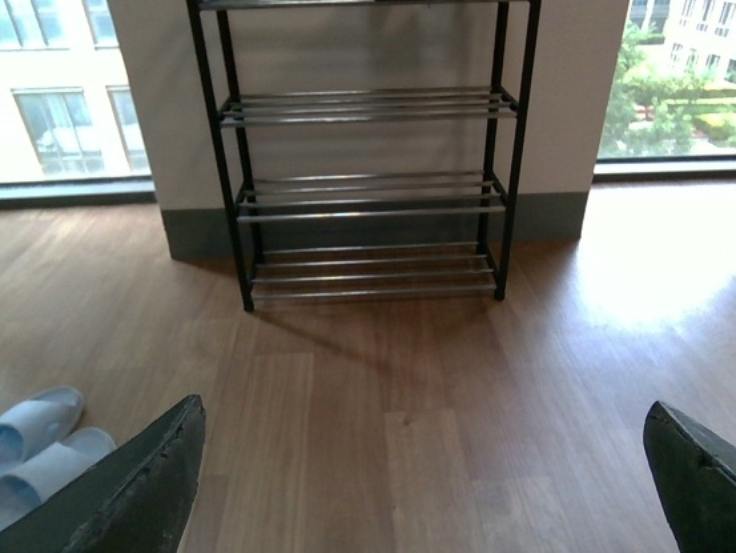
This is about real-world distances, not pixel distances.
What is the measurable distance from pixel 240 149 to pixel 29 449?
64.2cm

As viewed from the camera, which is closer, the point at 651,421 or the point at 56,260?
the point at 651,421

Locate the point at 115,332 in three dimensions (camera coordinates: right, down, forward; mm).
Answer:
(-458, 102, 966)

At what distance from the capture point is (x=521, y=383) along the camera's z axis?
0.82m

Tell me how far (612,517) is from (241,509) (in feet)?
1.50

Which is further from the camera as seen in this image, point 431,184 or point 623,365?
point 431,184

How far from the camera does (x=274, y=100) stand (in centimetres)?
101.8

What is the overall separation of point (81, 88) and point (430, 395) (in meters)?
1.22

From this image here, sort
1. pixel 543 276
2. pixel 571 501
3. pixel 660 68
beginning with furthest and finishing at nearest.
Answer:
pixel 660 68, pixel 543 276, pixel 571 501

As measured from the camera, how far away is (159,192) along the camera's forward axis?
3.736ft

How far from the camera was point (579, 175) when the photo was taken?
45.17 inches

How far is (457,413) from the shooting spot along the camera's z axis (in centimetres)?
77.4

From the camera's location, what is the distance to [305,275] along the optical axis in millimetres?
1133

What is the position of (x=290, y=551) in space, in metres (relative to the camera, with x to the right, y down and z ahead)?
(-0.090, 0.318, 0.603)

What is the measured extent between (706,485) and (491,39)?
1.03 metres

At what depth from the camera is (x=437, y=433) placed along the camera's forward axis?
2.440 ft

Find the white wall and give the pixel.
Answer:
(357, 51)

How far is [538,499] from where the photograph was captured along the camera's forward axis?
64.6 cm
